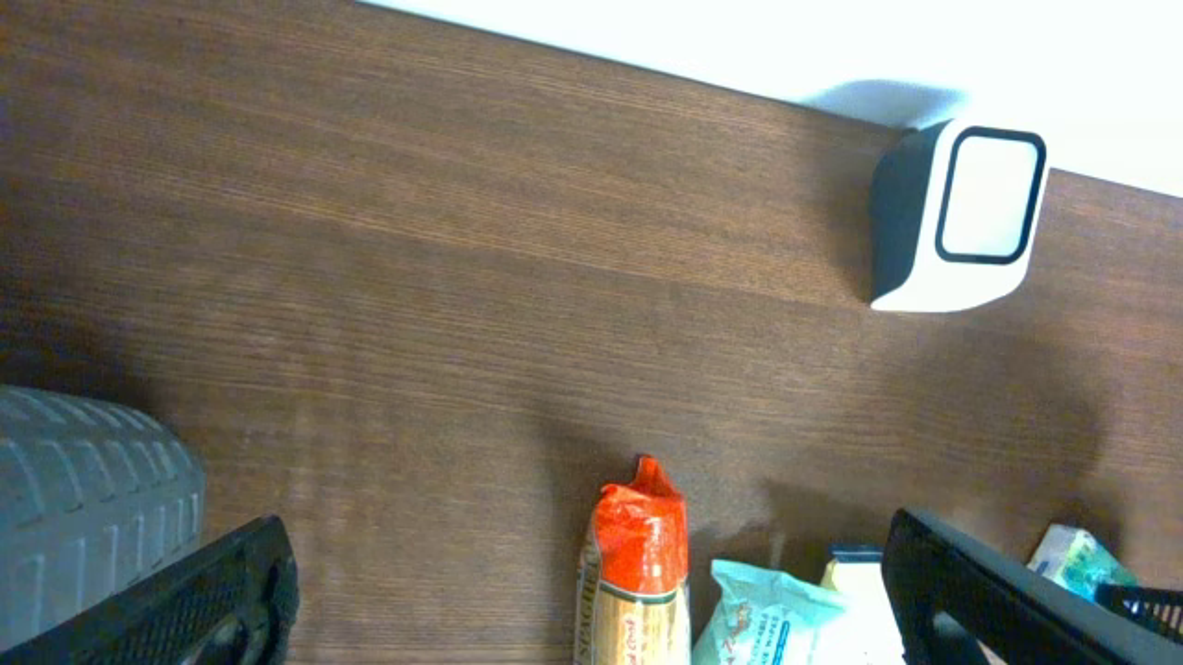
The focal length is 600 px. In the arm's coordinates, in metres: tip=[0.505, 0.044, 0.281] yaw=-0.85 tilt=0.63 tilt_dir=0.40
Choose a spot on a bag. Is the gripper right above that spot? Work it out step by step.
Bag: at (634, 560)
Where the gripper would land: (488, 448)
Gap right in the image ≈ 0.079 m
Gap up in the image ≈ -0.059 m
Image right, in the arm's axes = (cos(yaw), sin(yaw)) = (cos(-0.85), sin(-0.85)) = (0.660, -0.751)
Image up, in the arm's axes = (-sin(yaw), cos(yaw)) = (0.751, 0.660)
Move = gap right · image right + gap up · image up = 0.079 · (0.660, -0.751) + (-0.059) · (0.751, 0.660) = (0.008, -0.098) m
Target = tip + move = (0.505, 0.044) + (0.008, -0.098) = (0.513, -0.054) m
Distance to move = √(0.008² + (-0.098)²) = 0.098 m
Lined up (within 0.02 m)? 0.098 ≥ 0.02, so no
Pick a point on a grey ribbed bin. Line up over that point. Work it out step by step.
Grey ribbed bin: at (100, 473)
Where the gripper would land: (488, 448)
Gap right in the image ≈ -0.156 m
Gap up in the image ≈ -0.004 m
Image right, in the arm's axes = (cos(yaw), sin(yaw)) = (cos(-0.85), sin(-0.85)) = (0.660, -0.751)
Image up, in the arm's axes = (-sin(yaw), cos(yaw)) = (0.751, 0.660)
Move = gap right · image right + gap up · image up = -0.156 · (0.660, -0.751) + (-0.004) · (0.751, 0.660) = (-0.106, 0.115) m
Target = tip + move = (0.505, 0.044) + (-0.106, 0.115) = (0.399, 0.159) m
Distance to move = √((-0.106)² + 0.115²) = 0.156 m
Lined up already (within 0.02 m)? 0.156 ≥ 0.02, so no
